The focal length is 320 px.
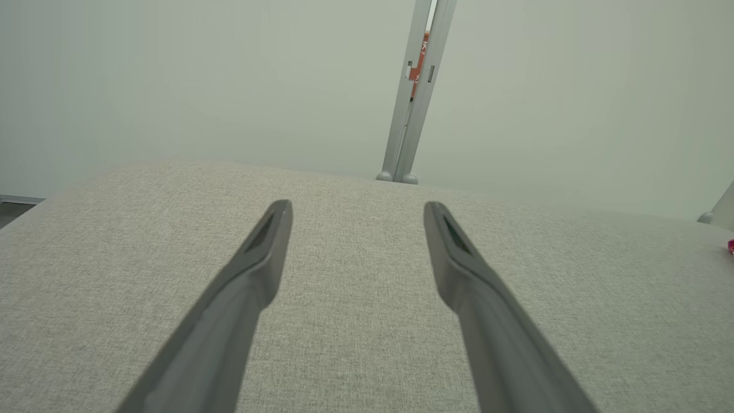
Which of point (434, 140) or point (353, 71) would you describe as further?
point (434, 140)

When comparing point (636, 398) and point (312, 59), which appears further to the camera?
point (312, 59)

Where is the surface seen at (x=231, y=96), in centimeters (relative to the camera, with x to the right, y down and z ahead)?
(-29.8, -24.3, 67.6)

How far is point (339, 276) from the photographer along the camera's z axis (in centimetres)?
27.9

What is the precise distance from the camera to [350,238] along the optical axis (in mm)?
325

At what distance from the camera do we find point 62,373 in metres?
0.18

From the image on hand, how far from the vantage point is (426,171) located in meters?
0.82

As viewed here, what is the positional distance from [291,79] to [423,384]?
63.5 centimetres

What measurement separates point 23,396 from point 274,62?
2.099 ft

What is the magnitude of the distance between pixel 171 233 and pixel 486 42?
27.20 inches

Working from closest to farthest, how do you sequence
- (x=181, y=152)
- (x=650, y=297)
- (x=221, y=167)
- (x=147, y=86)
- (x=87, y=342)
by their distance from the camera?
(x=87, y=342) < (x=650, y=297) < (x=221, y=167) < (x=147, y=86) < (x=181, y=152)

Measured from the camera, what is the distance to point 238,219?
32.6 cm

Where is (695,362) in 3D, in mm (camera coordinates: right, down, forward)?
(270, 129, 266)

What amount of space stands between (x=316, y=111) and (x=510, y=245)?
51.3 centimetres

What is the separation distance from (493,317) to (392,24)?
69.2 centimetres

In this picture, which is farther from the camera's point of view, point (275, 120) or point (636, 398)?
point (275, 120)

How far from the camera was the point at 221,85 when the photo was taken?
0.66 m

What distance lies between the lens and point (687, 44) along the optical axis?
71.2 cm

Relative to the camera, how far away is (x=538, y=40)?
2.237 ft

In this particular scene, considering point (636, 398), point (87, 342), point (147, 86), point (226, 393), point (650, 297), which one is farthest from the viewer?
point (147, 86)

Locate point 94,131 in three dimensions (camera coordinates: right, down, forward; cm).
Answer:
(-62.8, -17.2, 67.9)

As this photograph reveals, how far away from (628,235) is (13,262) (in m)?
0.68

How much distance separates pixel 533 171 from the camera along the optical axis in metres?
0.84
